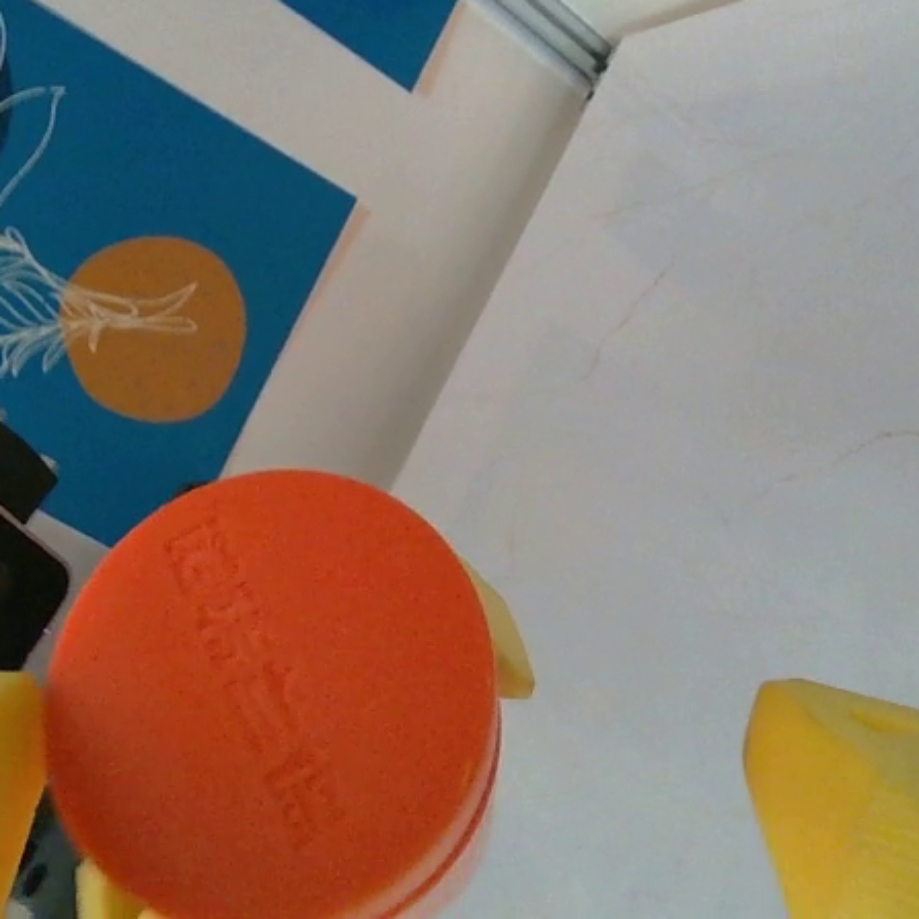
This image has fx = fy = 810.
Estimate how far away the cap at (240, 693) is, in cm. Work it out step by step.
Actual size ≈ 4.9 cm
Opposite edges: (48, 693), (498, 693)
Apparent size = 498 - 48 = 450 px
Depth = focal length * actual size / apparent size = 810 * 4.9 / 450 = 8.8 cm
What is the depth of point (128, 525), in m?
0.724
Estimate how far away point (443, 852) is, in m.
0.083
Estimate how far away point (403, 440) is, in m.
0.808
